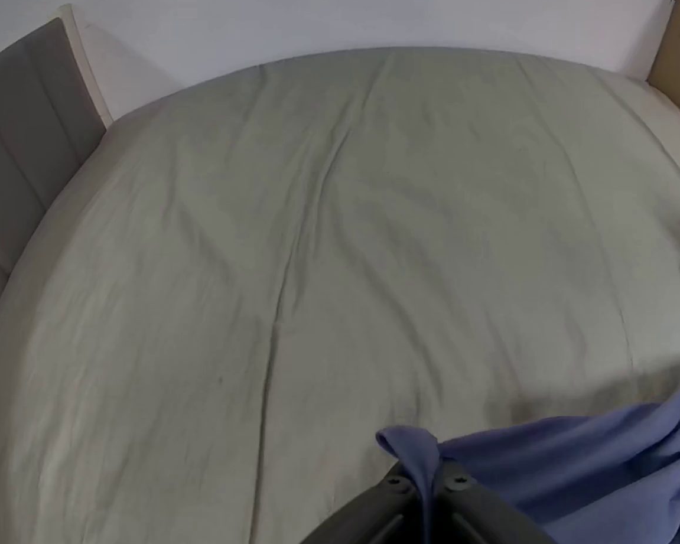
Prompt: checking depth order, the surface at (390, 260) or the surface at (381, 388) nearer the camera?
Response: surface at (381, 388)

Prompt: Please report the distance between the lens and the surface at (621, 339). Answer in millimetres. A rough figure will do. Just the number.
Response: 182

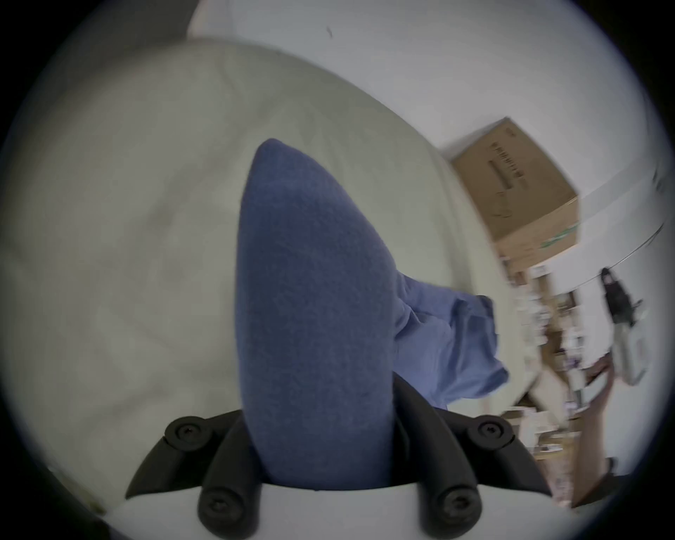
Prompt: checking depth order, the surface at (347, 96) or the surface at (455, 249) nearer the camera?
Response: surface at (455, 249)

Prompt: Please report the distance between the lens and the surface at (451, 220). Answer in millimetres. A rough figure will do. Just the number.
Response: 425

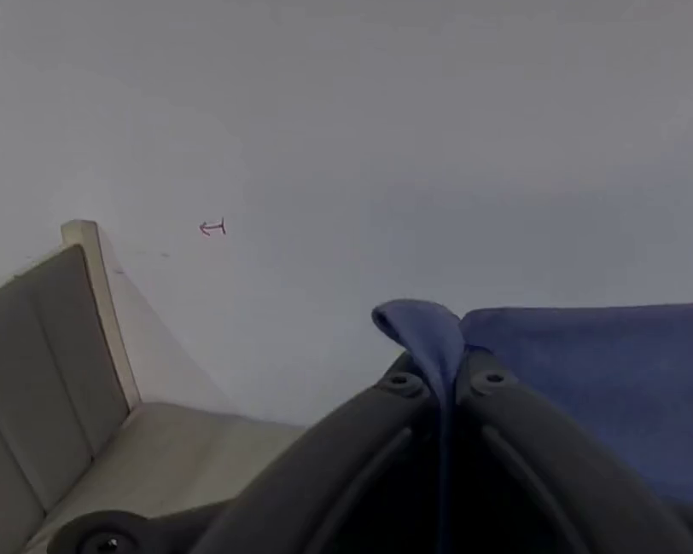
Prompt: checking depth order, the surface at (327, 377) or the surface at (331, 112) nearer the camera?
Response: surface at (331, 112)

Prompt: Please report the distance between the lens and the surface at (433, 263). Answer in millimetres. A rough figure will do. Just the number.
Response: 737

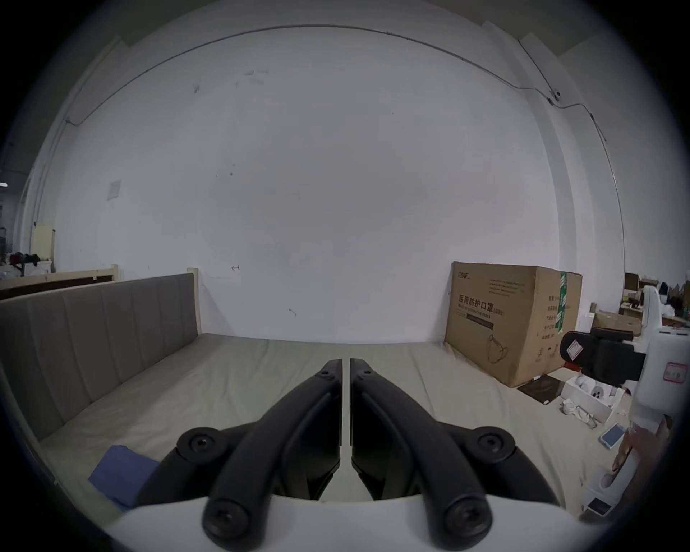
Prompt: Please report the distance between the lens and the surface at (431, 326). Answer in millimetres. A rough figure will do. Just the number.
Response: 1171

